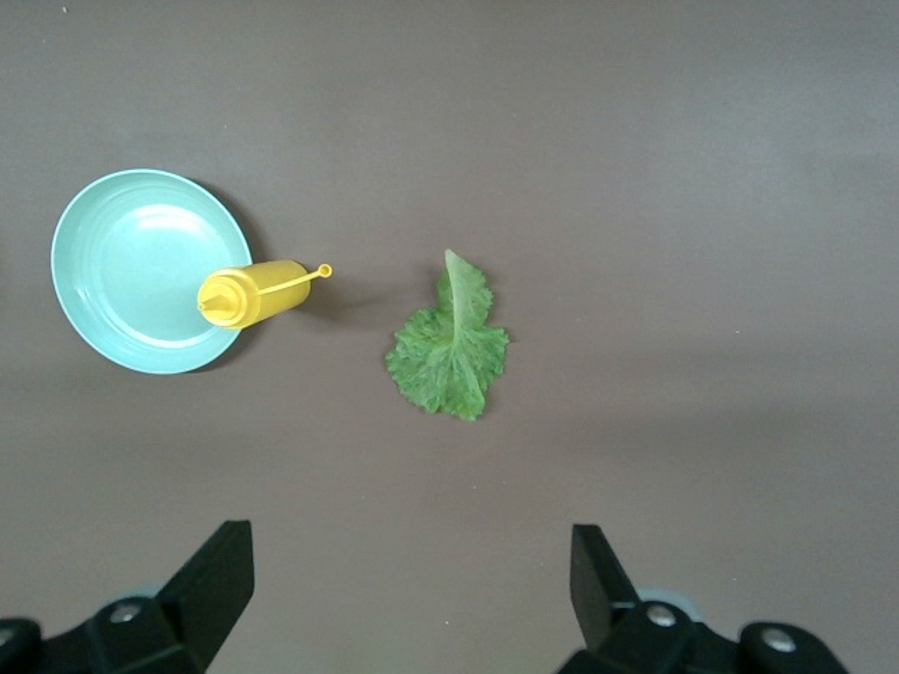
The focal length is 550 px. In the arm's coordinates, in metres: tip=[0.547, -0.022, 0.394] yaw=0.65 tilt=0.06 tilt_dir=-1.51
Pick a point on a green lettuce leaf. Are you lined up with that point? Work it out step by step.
Green lettuce leaf: pixel (451, 351)
Going straight down, the gripper lands at: (450, 337)
Gap right in the picture ≈ 0.001 m
Gap up in the picture ≈ -0.015 m
Picture right, in the arm's axes = (cos(yaw), sin(yaw)) = (cos(0.65), sin(0.65)) = (0.796, 0.605)
Picture up, in the arm's axes = (-sin(yaw), cos(yaw)) = (-0.605, 0.796)
Move = gap right × picture right + gap up × picture up = 0.001 × (0.796, 0.605) + (-0.015) × (-0.605, 0.796) = (0.010, -0.011) m
New position = tip + move = (0.547, -0.022) + (0.010, -0.011) = (0.557, -0.033) m
Distance to move = √(0.010² + (-0.011)²) = 0.015 m
Lined up (within 0.02 m)? 0.015 < 0.02, so yes
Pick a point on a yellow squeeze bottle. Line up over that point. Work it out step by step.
Yellow squeeze bottle: pixel (252, 295)
Going straight down, the gripper lands at: (450, 337)
Gap right in the picture ≈ -0.144 m
Gap up in the picture ≈ 0.053 m
Picture right, in the arm's axes = (cos(yaw), sin(yaw)) = (cos(0.65), sin(0.65)) = (0.796, 0.605)
Picture up, in the arm's axes = (-sin(yaw), cos(yaw)) = (-0.605, 0.796)
Move = gap right × picture right + gap up × picture up = -0.144 × (0.796, 0.605) + 0.053 × (-0.605, 0.796) = (-0.147, -0.045) m
New position = tip + move = (0.547, -0.022) + (-0.147, -0.045) = (0.400, -0.067) m
Distance to move = √((-0.147)² + (-0.045)²) = 0.154 m
Lined up before the move (within 0.02 m)? 0.154 ≥ 0.02, so no
